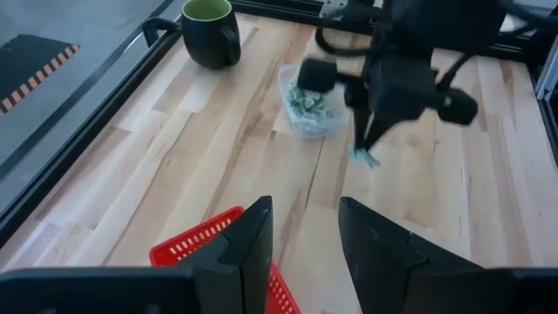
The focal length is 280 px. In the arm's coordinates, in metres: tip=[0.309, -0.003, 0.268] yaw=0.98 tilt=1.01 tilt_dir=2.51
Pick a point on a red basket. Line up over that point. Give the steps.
Red basket: pixel (173, 249)
Where the gripper would land: below the image
Error right in the image ≈ -0.120 m
Error up in the image ≈ 0.064 m
Image right, in the arm's axes = (cos(yaw), sin(yaw)) = (cos(0.98), sin(0.98)) = (0.557, 0.830)
Image up, in the arm's axes = (-sin(yaw), cos(yaw)) = (-0.830, 0.557)
Move = error right × image right + error up × image up = -0.120 × (0.557, 0.830) + 0.064 × (-0.830, 0.557) = (-0.120, -0.064) m
New position = tip + move = (0.309, -0.003) + (-0.120, -0.064) = (0.189, -0.067) m
Distance to move = √((-0.120)² + (-0.064)²) = 0.136 m
Lined up to begin with (within 0.02 m)? 0.136 ≥ 0.02, so no
